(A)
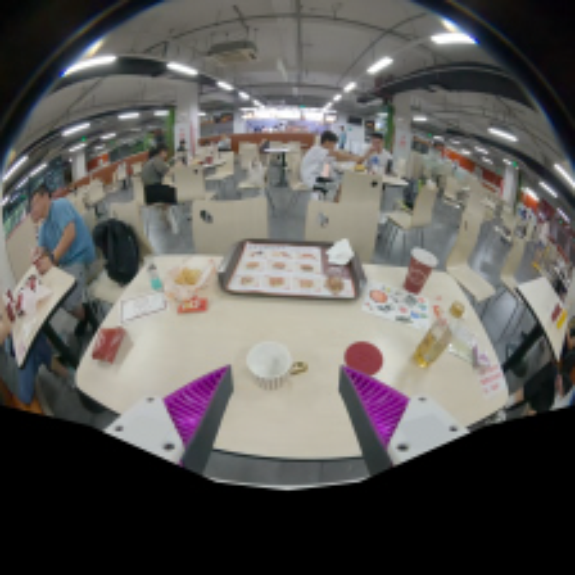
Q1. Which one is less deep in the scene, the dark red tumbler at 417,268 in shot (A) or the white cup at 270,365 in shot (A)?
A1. white cup

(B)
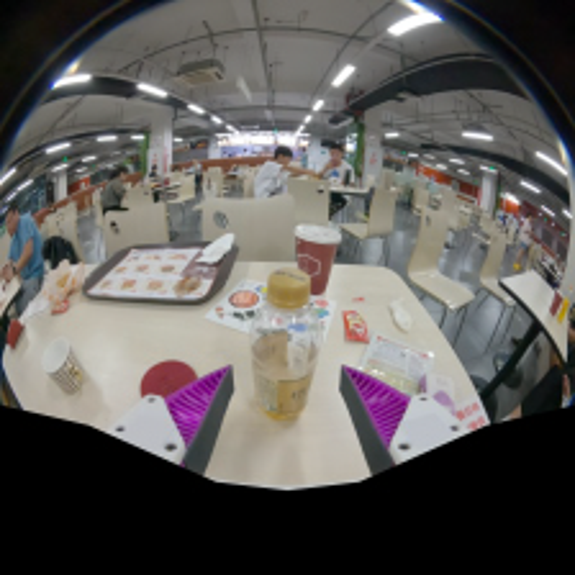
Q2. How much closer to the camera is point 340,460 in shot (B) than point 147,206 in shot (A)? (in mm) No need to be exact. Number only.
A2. 2059

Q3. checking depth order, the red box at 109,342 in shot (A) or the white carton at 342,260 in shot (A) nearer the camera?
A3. red box

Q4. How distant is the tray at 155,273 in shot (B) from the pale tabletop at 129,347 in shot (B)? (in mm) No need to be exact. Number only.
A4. 249

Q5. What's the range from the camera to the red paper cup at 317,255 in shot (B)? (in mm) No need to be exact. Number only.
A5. 410

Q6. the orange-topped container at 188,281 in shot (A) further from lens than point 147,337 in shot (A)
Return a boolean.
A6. true

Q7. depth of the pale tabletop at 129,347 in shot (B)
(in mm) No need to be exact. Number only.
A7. 295

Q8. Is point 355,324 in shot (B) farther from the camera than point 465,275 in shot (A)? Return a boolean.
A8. false

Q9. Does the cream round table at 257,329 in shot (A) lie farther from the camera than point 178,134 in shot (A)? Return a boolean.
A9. false

